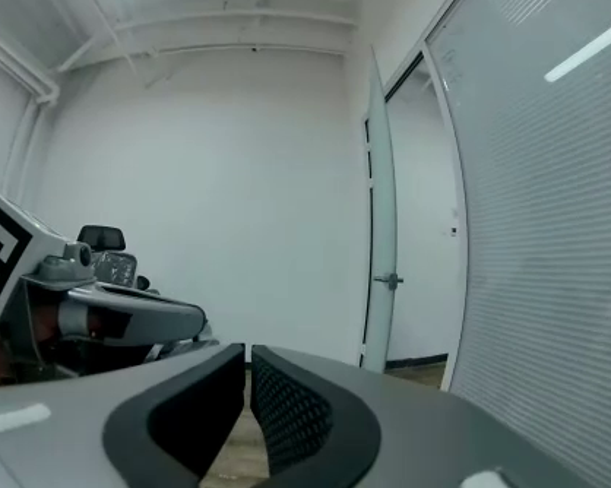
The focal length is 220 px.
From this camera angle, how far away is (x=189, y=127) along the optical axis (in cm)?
164.2

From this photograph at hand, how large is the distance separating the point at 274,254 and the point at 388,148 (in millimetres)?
1121

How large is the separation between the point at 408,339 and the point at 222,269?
6.003 feet

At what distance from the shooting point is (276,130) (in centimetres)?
180.0

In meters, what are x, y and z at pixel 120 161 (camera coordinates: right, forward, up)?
(-1.648, 1.488, 0.781)

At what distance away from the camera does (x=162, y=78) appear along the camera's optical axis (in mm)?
1597

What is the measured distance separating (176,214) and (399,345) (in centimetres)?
234.1

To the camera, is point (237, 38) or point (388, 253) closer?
point (388, 253)

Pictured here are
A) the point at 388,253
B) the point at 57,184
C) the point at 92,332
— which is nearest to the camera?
the point at 92,332

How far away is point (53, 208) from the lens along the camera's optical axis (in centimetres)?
128.6

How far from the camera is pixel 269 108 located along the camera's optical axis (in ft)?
5.91

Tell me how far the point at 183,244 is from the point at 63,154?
177.2cm

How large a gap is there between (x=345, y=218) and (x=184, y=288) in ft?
4.74

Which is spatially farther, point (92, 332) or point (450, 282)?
point (450, 282)

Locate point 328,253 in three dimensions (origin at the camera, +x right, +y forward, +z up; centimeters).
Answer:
(18.5, 181.9, -7.7)

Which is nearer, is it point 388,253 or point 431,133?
point 388,253

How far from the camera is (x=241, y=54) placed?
1.78m

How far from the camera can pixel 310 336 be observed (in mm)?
1773

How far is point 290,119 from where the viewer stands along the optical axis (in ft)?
6.01

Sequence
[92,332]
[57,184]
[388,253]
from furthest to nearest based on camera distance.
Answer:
[57,184], [388,253], [92,332]

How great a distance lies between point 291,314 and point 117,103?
2.69 metres

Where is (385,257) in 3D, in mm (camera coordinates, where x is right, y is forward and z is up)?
(389, 1087, -67)

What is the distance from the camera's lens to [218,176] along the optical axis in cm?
167.8
